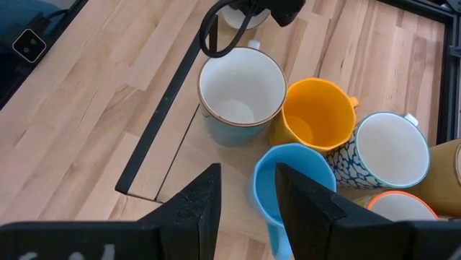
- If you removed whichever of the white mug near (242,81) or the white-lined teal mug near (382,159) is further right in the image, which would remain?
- The white mug
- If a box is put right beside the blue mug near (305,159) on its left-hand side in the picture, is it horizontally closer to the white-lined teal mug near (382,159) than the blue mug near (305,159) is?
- No
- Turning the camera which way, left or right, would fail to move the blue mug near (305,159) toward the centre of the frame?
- Left
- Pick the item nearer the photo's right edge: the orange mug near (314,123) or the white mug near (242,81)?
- The orange mug
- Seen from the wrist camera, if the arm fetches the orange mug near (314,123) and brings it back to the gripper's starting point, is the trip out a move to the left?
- No
